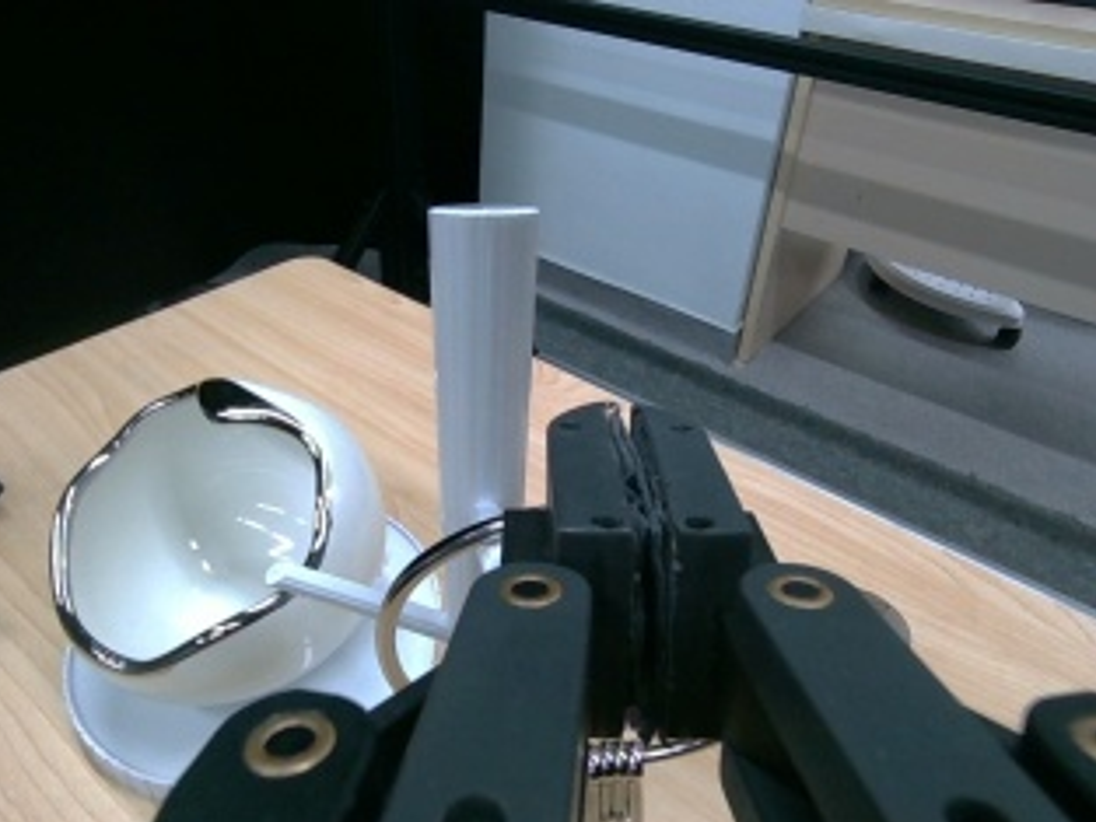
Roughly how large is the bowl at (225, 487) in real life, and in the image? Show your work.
Actual size ~ 13.5 cm
Edges: (112, 439), (328, 655)
Apparent size = sqrt((328 - 112)**2 + (655 - 439)**2) = 305 px
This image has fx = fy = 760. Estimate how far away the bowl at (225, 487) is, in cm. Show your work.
Distance from the camera = focal length * actual size / apparent size = 760 * 13.5 / 305 = 33.6 cm
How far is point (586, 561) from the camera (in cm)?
8.1
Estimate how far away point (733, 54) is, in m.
1.078
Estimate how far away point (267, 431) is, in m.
0.350
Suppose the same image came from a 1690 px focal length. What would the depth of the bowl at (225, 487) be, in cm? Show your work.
Distance from the camera = focal length * actual size / apparent size = 1690 * 13.5 / 305 = 74.8 cm
